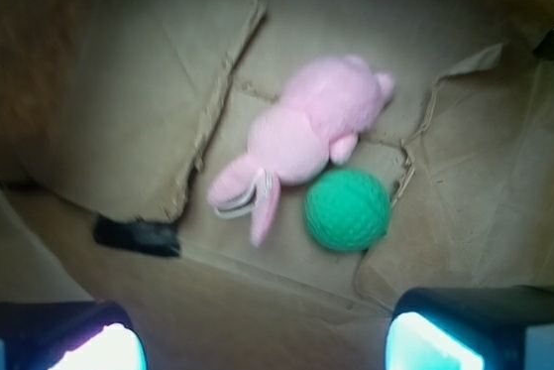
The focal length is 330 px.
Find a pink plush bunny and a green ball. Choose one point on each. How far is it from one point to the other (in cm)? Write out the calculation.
Pink plush bunny: pixel (300, 135), depth: about 13.7 cm
Green ball: pixel (347, 210), depth: about 13.9 cm
Difference across the image: about 3.7 cm
Depth difference = 13.9 - 13.7 = 0.2 cm
Distance = sqrt(difference across the image^2 + depth difference^2) = sqrt(3.7^2 + 0.2^2) = 3.7 cm
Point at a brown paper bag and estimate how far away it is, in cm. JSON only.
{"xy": [127, 93], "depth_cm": 17.8}
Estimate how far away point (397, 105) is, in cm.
16.6
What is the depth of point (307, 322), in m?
0.17
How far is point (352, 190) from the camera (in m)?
0.14
